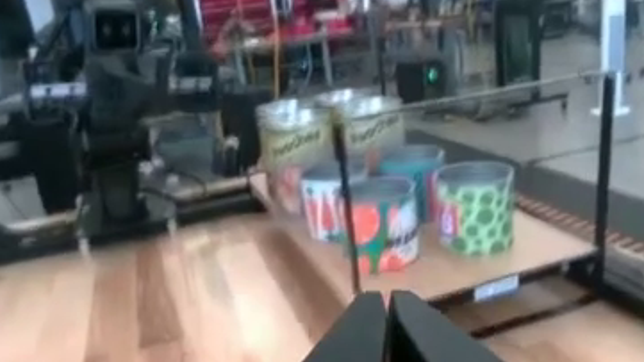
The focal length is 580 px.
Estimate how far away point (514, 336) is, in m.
0.428
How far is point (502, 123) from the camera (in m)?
4.825
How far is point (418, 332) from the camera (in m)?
0.085
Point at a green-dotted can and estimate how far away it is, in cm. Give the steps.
Pixel: (471, 182)
Endpoints: (473, 163), (473, 255)
Span in pixels = 255 - 163 = 92 px
Actual span: about 7.8 cm
Depth = focal length * actual span / span in pixels = 580 * 7.8 / 92 = 49.2 cm
